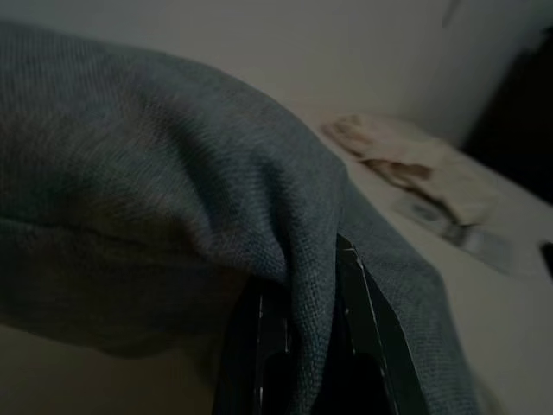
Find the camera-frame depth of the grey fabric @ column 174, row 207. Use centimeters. 7.1
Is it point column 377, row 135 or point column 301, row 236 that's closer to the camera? point column 301, row 236
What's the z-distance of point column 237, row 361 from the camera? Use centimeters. 6.2
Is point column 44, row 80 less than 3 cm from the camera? nope
